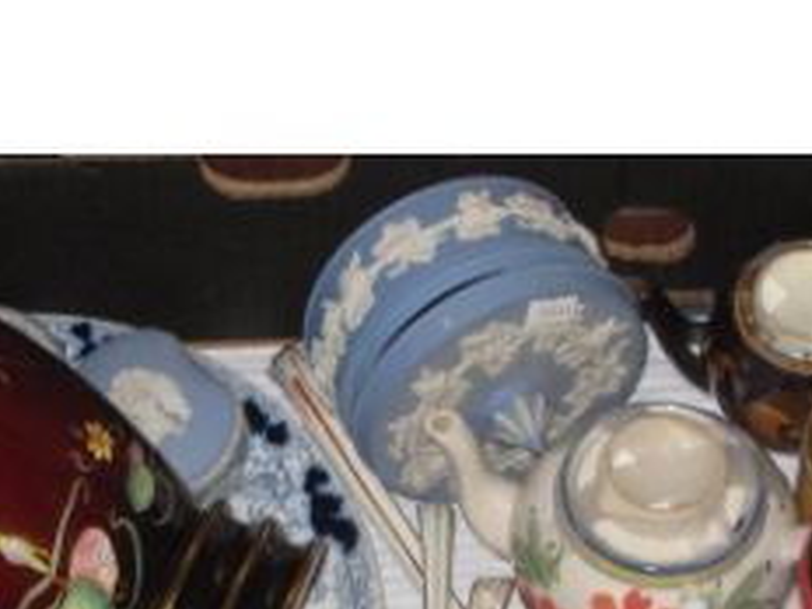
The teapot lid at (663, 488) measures 6.5 cm across.
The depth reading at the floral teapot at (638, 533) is 113.5 cm.
